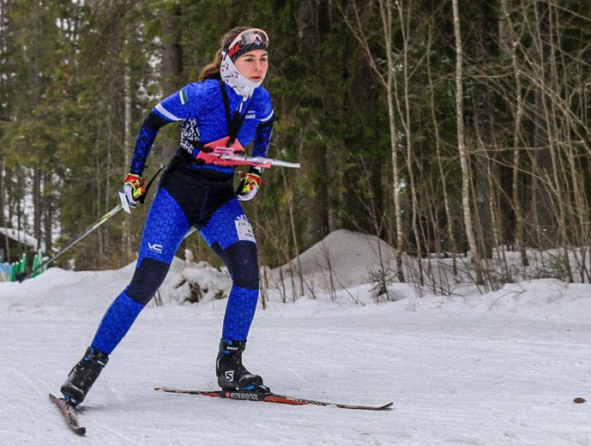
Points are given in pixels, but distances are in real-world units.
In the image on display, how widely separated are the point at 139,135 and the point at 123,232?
17.4 m

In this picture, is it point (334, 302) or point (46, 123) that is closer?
point (334, 302)

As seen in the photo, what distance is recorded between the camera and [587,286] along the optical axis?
288 inches

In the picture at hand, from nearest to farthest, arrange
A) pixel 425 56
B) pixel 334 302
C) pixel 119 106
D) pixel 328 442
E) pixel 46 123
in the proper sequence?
pixel 328 442 < pixel 334 302 < pixel 425 56 < pixel 46 123 < pixel 119 106

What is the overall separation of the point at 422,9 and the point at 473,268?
4.46 m

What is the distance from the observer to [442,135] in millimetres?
13116

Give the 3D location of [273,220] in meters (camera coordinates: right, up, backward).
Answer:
(-0.30, 0.03, -10.26)

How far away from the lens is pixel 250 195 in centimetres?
458

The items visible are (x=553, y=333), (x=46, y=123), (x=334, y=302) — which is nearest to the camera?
(x=553, y=333)

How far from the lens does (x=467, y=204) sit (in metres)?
8.53

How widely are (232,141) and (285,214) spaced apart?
29.3 feet

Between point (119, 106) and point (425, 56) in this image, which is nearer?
point (425, 56)

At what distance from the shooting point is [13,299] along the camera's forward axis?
11490mm

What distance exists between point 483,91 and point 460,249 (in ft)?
8.17

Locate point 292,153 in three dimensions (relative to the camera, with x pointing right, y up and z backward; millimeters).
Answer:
(-39, 1030, -11448)

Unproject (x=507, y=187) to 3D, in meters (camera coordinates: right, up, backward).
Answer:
(3.75, 0.63, -13.59)

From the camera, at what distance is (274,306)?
353 inches

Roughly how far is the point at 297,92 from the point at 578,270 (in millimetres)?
4748

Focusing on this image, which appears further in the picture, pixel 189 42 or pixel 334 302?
pixel 189 42

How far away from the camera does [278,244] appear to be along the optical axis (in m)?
9.44

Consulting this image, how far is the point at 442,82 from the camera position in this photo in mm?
11631

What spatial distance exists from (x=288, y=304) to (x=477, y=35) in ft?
16.6

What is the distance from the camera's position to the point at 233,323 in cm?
426
